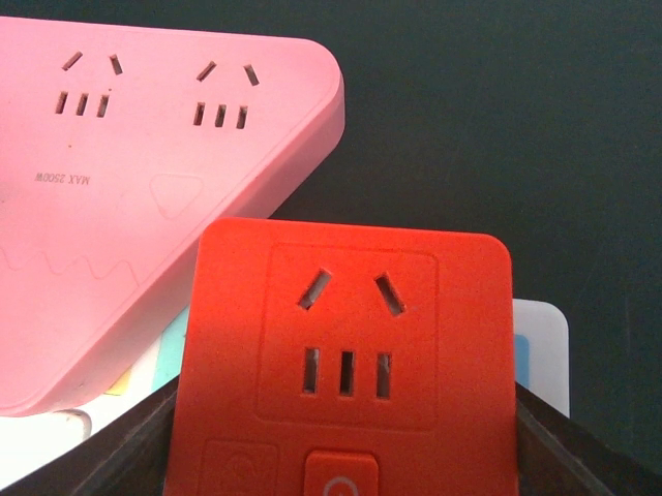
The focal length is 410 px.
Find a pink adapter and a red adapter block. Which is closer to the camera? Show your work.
Pink adapter: at (141, 134), depth ~ 11.4 cm
Red adapter block: at (348, 371), depth ~ 7.8 cm
Depths: 7.8 < 11.4
Closer: red adapter block
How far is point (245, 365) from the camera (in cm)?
7.7
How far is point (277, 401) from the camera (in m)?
0.075
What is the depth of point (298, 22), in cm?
19.7
